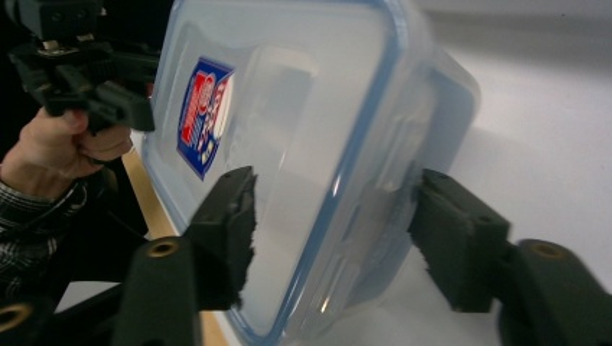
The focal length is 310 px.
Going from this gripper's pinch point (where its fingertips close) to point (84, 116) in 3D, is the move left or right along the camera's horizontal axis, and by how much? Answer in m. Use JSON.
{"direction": "left", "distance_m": 0.171}

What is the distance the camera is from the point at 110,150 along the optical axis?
0.903ft

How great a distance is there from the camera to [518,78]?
0.144 m

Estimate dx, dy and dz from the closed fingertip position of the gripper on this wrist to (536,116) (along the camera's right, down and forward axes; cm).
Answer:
(9.1, -3.1, 2.2)

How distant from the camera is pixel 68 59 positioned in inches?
9.41

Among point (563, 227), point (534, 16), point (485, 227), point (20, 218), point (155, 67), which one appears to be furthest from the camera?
point (20, 218)

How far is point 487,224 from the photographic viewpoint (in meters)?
0.067

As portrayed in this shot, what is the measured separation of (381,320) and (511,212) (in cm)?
7.5

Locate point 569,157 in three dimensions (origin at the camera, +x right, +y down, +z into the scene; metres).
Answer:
(0.104, -0.006, 0.122)

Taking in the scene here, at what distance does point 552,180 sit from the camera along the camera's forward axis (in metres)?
0.123

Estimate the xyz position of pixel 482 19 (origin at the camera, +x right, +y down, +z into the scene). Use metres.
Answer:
(0.094, -0.081, 0.165)

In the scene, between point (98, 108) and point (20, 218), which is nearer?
point (98, 108)

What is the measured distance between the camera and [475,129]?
148 mm

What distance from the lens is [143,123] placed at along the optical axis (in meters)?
0.203

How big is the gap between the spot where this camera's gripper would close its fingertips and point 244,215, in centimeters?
4.1

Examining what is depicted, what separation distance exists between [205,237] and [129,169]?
0.472 metres

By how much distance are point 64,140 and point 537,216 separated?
0.312 metres

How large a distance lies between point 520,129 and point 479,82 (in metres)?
0.032

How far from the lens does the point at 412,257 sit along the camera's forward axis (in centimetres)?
14.6

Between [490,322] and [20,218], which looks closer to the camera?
[490,322]

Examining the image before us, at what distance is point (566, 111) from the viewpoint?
128 mm

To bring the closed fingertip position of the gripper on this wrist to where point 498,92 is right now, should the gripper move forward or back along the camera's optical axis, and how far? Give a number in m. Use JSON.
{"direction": "forward", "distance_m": 0.035}

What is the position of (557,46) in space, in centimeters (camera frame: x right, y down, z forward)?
(11.2, -5.6, 13.8)

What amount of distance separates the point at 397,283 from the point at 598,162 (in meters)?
0.092

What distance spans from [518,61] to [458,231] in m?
0.119

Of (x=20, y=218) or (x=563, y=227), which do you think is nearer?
(x=563, y=227)

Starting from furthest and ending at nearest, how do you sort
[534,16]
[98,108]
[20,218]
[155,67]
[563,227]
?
[20,218]
[155,67]
[98,108]
[534,16]
[563,227]
